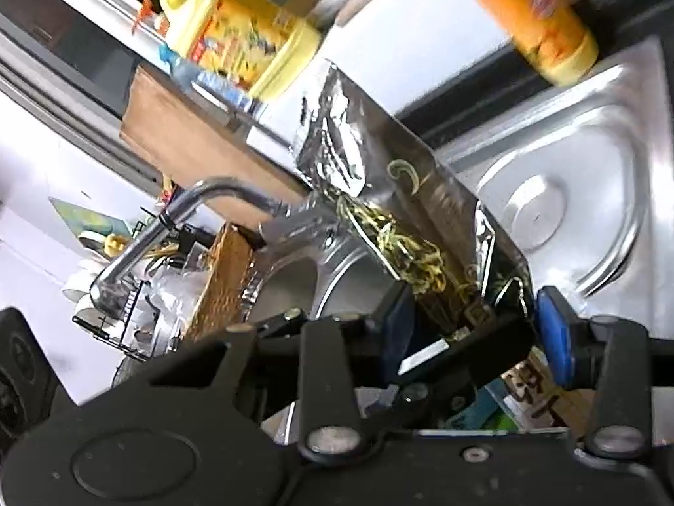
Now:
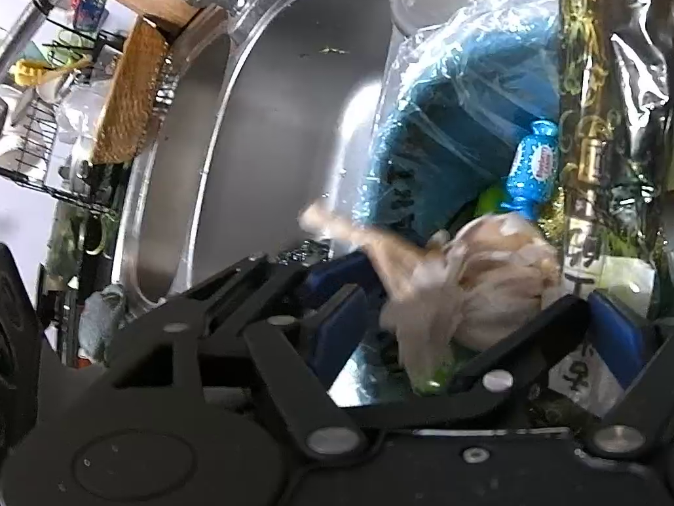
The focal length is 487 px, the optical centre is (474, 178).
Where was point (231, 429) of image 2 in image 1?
on the gripper
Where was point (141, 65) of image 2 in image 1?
[233, 268]
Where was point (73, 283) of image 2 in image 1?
hidden
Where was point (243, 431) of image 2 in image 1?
on the gripper
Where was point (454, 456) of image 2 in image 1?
on the gripper
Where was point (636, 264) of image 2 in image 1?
hidden
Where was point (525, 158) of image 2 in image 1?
hidden
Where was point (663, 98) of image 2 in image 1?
hidden
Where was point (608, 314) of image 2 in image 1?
on the gripper
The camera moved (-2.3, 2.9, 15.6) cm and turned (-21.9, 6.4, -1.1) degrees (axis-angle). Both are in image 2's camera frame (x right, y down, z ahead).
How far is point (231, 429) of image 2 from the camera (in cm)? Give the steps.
Same point in image 1: it moves with the camera, so can't triangulate
Depth ≈ 5.2 cm
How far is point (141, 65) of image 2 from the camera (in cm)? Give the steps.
Same point in image 1: (233, 268)
Lens distortion: too large to triangulate
Depth ≈ 63.6 cm
